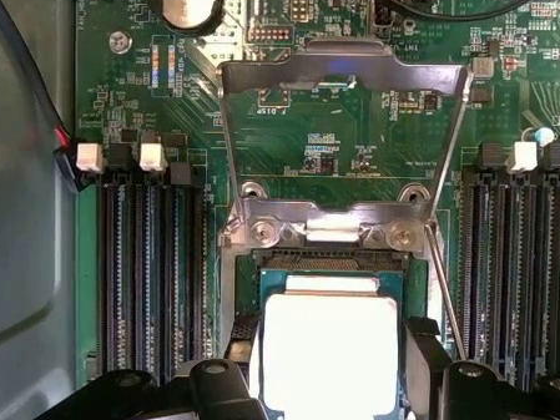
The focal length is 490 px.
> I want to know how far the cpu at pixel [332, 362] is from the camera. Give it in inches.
5.6
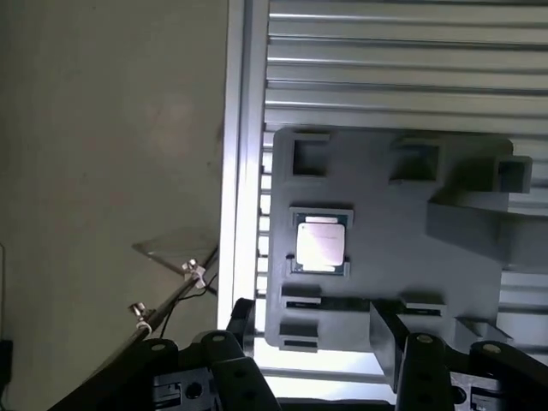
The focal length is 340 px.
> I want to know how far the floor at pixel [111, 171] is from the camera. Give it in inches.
46.5
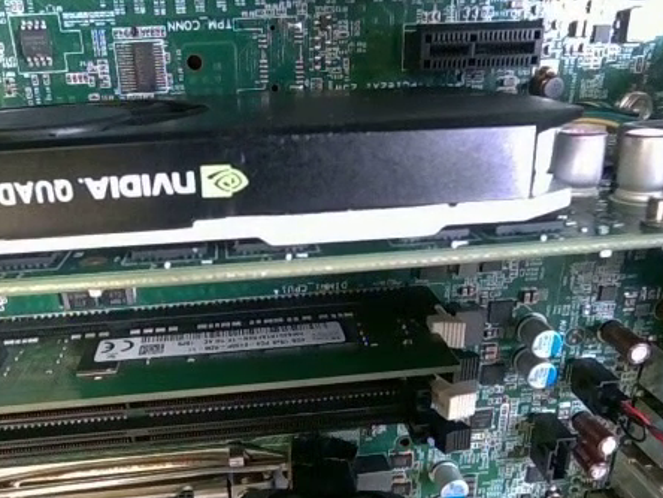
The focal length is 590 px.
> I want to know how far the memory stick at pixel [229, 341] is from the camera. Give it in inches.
4.9
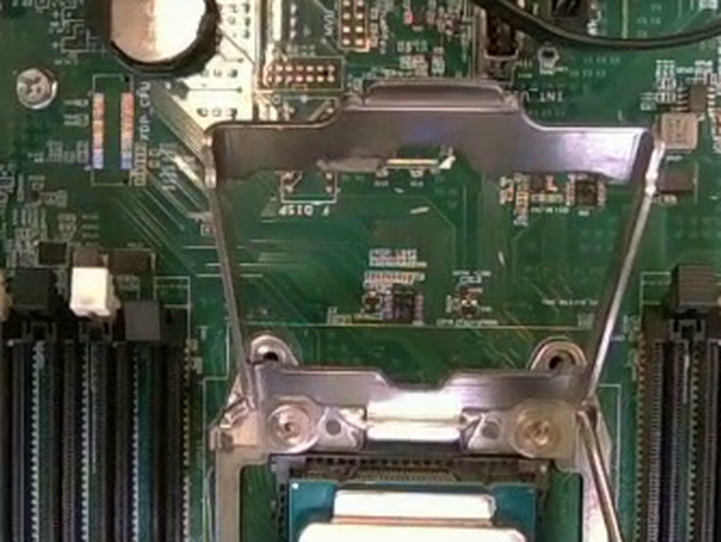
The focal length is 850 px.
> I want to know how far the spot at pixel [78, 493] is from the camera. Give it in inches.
6.4
